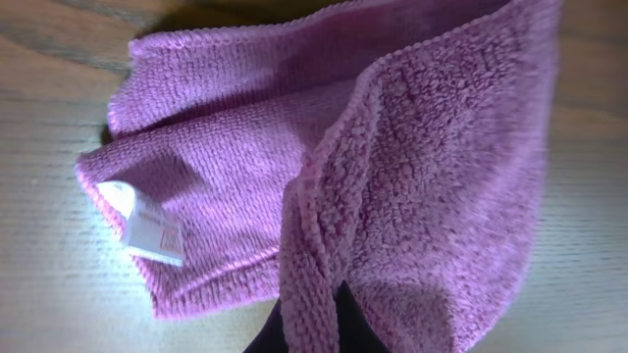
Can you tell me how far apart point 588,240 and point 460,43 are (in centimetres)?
17.9

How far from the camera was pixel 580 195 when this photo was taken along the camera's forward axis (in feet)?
0.603

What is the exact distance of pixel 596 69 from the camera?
0.488 ft

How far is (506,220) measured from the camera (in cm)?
14.6

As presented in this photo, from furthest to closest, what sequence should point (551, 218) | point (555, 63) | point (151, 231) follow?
point (551, 218), point (555, 63), point (151, 231)

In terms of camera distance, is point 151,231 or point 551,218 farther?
point 551,218

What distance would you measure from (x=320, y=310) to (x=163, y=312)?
91mm

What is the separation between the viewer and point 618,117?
0.164 m

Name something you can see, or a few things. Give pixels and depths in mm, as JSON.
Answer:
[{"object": "white tag", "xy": [145, 227], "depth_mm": 104}, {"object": "cloth", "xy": [412, 167], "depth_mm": 118}]

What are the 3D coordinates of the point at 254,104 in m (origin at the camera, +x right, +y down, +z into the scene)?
(-0.020, -0.026, 0.115)

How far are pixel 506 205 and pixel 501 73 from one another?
0.060 meters

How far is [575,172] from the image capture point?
6.89 inches

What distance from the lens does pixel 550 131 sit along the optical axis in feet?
0.523

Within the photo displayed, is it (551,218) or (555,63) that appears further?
(551,218)

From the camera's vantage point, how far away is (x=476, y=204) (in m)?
0.136

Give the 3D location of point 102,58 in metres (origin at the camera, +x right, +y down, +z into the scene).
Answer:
(-0.071, -0.040, 0.107)

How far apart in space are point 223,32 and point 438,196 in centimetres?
10.1

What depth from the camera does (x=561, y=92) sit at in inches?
5.93
